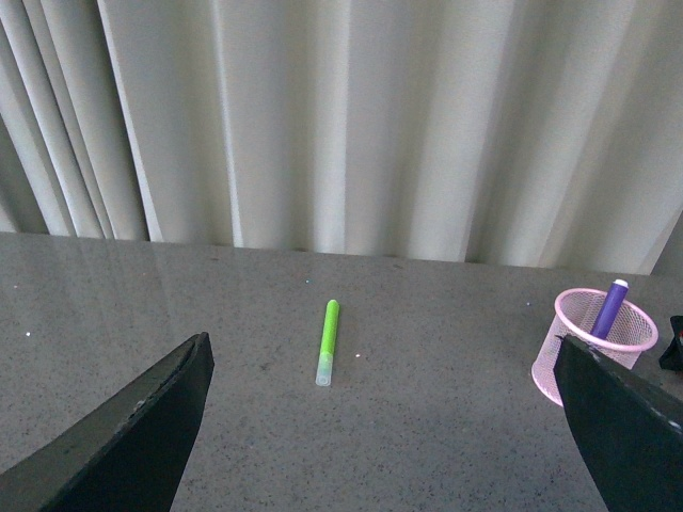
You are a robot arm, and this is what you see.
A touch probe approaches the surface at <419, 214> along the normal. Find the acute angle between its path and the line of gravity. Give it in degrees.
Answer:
86°
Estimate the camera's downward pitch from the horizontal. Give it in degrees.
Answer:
30°
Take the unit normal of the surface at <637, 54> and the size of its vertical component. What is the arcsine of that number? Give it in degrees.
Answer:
6°
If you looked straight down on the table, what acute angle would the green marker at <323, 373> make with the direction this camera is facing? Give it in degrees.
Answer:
2°
